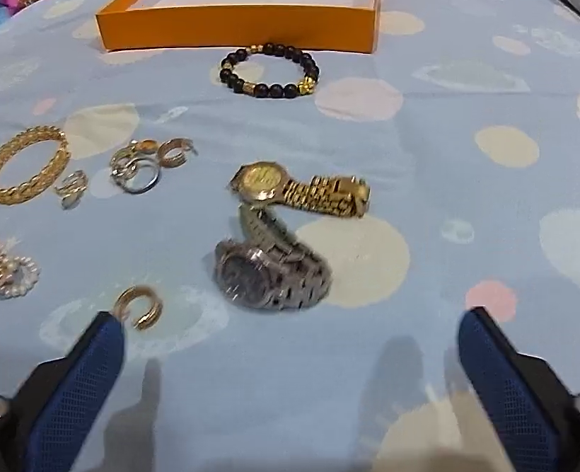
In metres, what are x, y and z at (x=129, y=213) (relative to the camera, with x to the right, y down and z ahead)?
(-0.072, -0.009, 0.189)

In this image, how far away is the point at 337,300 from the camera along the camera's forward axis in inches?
6.06

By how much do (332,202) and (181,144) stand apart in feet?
0.289

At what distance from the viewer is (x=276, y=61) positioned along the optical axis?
266 millimetres

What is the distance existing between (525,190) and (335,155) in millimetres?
91

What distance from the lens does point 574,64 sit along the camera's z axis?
25.4 centimetres

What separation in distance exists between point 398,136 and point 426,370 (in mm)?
120

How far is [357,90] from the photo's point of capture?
0.782ft

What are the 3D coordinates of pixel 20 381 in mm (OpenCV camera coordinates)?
(-101, 57, 137)

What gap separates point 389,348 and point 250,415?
50mm

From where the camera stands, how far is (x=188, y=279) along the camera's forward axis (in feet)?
0.538

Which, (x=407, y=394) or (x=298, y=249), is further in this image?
(x=298, y=249)

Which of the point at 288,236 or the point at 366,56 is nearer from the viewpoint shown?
the point at 288,236

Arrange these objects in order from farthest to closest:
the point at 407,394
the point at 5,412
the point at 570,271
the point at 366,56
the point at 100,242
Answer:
the point at 366,56, the point at 100,242, the point at 570,271, the point at 407,394, the point at 5,412

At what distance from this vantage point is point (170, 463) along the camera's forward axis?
121 millimetres

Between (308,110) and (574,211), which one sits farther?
(308,110)

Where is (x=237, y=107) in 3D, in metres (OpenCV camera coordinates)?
(-0.029, -0.070, 0.234)

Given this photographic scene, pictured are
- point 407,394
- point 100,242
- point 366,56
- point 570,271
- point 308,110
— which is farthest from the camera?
point 366,56

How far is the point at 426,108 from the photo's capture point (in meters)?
0.224

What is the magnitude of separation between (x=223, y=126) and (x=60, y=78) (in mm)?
162

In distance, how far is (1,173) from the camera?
0.710ft

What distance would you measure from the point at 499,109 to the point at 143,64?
23.4 centimetres

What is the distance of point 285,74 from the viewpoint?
25.3 cm
